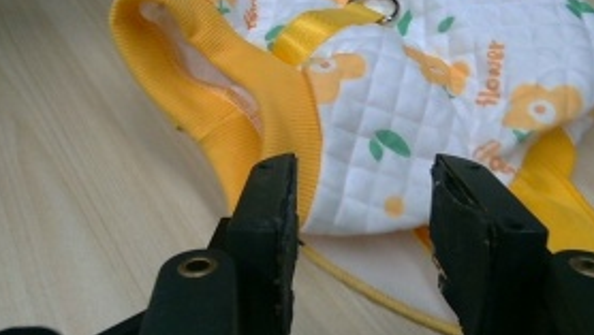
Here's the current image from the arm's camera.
range to pixel 342,188 = 0.159m
foreground pick, pixel 479,22 vs pixel 377,321 = pixel 377,321
pixel 304,156 depth from viewpoint = 0.162m
depth margin pixel 150,276 over pixel 537,321 = 0.109m
pixel 80,240 z-depth = 0.191m
